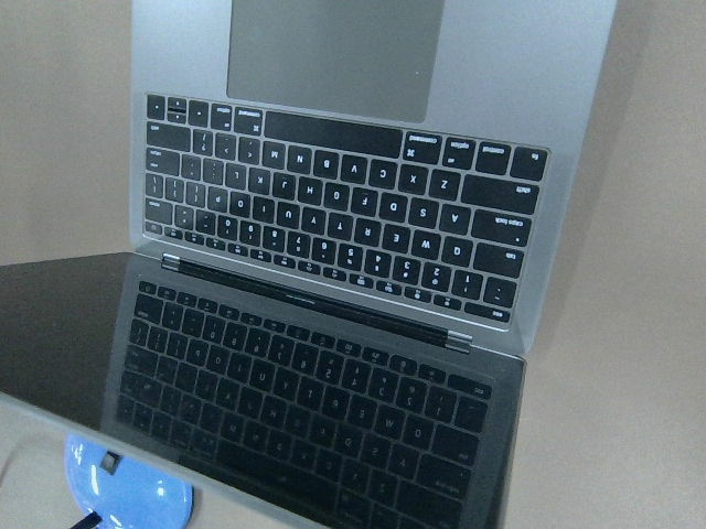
Distance of the point at (363, 323) from the lens? Tell me briefly.

About 13.0 inches.

Could you estimate how far the point at (409, 101) is from the camera? Tell me briefly.

About 11.6 inches from the camera.

Please tell me the depth of the point at (488, 495) as seen from the camera. Tell me briefly.

I'd estimate 7.5 inches.

I'd like the distance from the camera to the point at (420, 89). Tell me briefly.

It's roughly 11.5 inches from the lens.

i need the depth for the point at (182, 312)
Tell me briefly.

About 12.2 inches from the camera.

how about the point at (630, 391), is it farther than 21 inches from the camera

No

what depth is the point at (50, 160) at
Tell me briefly.

Roughly 16.7 inches from the viewpoint.

